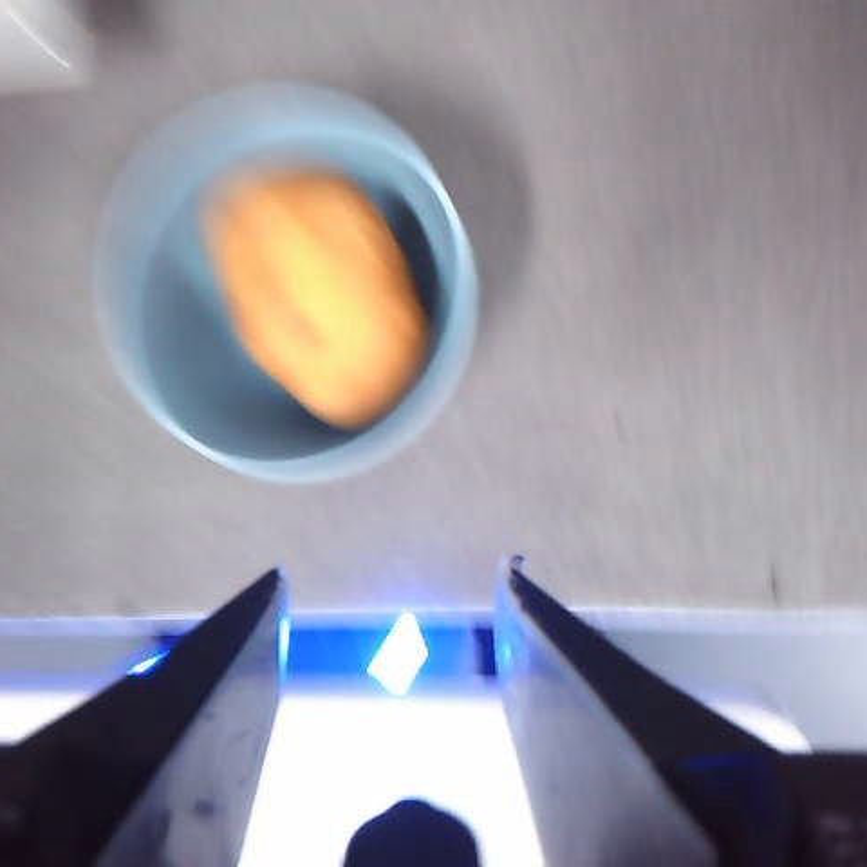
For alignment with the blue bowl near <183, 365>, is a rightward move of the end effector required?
No.
